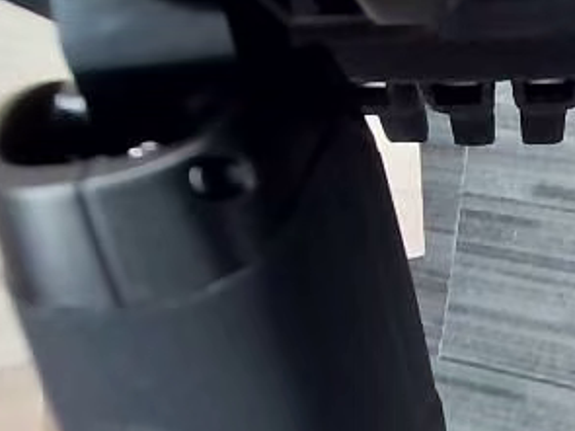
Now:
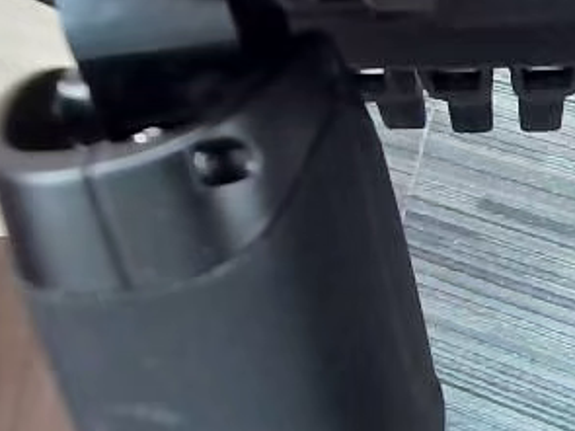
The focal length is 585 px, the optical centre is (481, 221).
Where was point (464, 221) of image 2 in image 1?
[522, 210]
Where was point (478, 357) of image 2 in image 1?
[555, 347]
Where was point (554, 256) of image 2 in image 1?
out of view
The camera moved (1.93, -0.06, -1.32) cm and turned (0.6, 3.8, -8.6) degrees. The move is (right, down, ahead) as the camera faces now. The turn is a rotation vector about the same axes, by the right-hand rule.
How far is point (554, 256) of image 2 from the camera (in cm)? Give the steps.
Same point in image 1: out of view, so can't triangulate
Depth ≈ 58.0 cm
